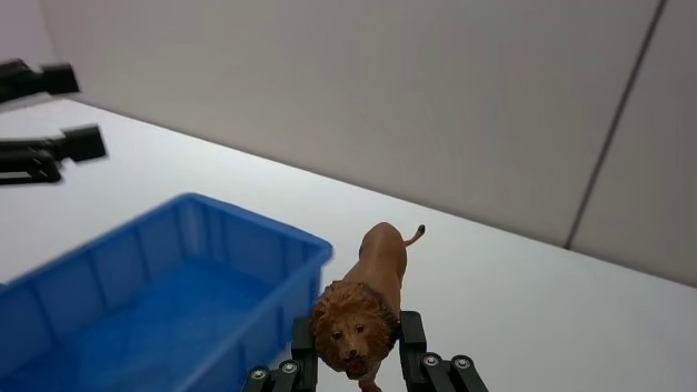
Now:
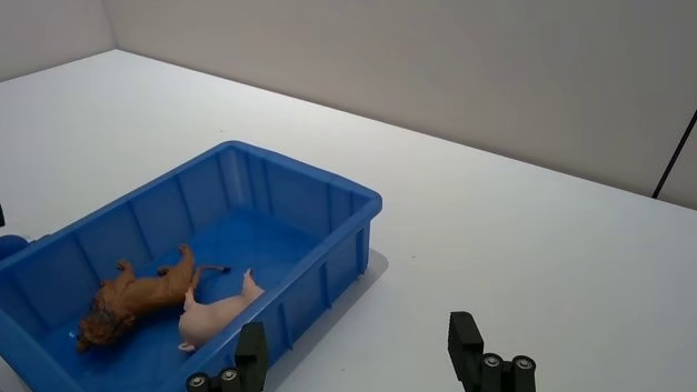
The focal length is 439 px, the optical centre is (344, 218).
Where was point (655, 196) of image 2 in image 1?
[567, 246]
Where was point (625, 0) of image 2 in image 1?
[530, 83]
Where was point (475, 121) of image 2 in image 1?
[413, 178]
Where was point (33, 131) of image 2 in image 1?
out of view
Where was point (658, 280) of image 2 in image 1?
[571, 316]
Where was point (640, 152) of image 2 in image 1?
[552, 207]
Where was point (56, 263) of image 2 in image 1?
[11, 312]
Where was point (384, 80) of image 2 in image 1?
[331, 140]
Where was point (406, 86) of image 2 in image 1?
[351, 145]
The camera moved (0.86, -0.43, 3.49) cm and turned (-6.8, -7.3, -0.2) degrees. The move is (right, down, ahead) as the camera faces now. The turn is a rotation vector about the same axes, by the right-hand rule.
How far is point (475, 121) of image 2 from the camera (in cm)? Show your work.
Same point in image 1: (413, 178)
Lens distortion: small
With the camera's turn undone = (413, 178) rotated by (6.8, 7.3, 0.2) degrees = (474, 123)
Parallax in y = 123 - 121 = 2 px, too small to triangulate
Estimated depth ≈ 51.9 cm
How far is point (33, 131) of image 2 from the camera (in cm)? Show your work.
Same point in image 1: out of view, so can't triangulate
Estimated depth ≈ 59.5 cm
